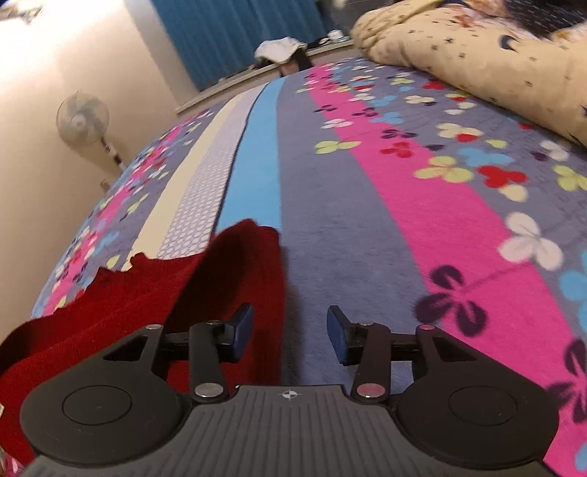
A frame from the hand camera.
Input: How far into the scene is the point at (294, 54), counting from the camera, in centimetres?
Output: 156 centimetres.
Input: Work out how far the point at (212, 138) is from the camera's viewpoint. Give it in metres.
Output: 0.79 metres.
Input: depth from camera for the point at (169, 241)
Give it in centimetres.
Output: 41 centimetres.
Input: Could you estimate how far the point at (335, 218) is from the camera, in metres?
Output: 0.30 metres.
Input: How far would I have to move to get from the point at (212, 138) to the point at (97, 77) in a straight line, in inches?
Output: 68 inches.
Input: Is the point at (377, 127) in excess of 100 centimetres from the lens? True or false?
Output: False.
